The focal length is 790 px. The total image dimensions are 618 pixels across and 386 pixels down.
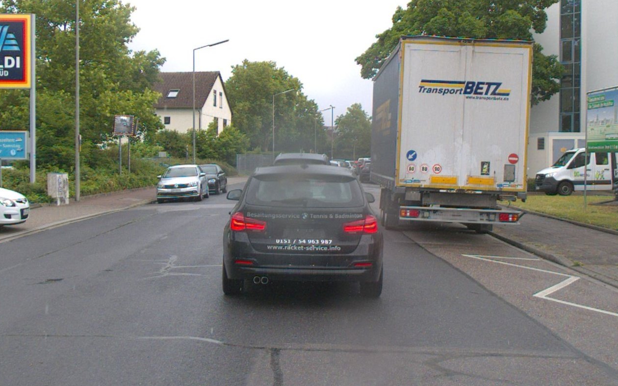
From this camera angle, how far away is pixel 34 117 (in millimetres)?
33504

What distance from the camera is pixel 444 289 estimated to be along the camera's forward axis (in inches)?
383

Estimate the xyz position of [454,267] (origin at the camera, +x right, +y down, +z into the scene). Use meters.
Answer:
(2.17, 1.06, 11.93)

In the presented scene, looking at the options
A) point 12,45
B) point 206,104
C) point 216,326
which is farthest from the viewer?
point 206,104

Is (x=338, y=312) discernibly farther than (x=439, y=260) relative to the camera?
No

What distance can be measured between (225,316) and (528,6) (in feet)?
137

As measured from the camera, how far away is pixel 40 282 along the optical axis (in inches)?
403

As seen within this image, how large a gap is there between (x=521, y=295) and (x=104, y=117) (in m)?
31.0

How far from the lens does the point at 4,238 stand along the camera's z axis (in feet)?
54.3

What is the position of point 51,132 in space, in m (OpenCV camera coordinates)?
(-10.81, -2.43, 33.03)

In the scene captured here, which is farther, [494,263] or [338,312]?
[494,263]

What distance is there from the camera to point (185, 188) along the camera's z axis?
30812 mm

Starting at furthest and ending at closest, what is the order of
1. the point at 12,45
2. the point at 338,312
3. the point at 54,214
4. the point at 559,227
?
the point at 12,45, the point at 54,214, the point at 559,227, the point at 338,312

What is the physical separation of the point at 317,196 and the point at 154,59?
133ft

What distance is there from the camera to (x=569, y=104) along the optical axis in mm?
55412

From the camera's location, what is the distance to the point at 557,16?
48882 millimetres

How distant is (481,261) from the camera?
41.9ft

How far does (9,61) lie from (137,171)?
19065 millimetres

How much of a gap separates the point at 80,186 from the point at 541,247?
19.2 meters

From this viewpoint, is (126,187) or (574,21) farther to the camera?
(574,21)

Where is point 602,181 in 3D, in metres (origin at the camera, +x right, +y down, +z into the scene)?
(14.04, -0.51, 38.15)

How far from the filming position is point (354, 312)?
26.2 ft

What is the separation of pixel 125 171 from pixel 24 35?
39.9 feet
